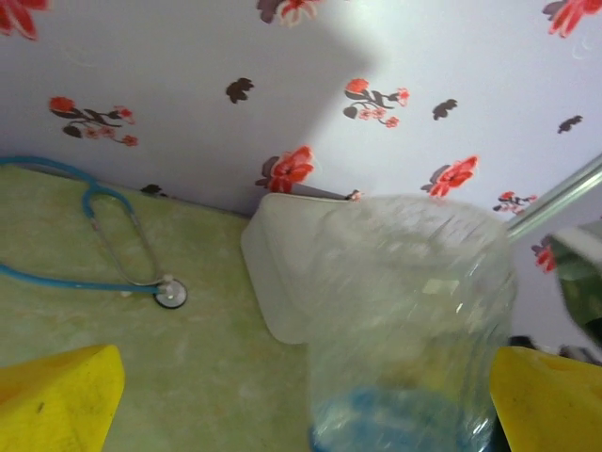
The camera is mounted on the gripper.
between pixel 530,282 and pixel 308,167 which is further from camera pixel 530,282
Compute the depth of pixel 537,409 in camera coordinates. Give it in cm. 7.6
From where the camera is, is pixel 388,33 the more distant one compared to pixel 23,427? yes
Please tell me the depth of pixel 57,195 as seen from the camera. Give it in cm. 51.9
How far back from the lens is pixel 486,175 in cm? 75.4
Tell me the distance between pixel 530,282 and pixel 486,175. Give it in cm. 30.1
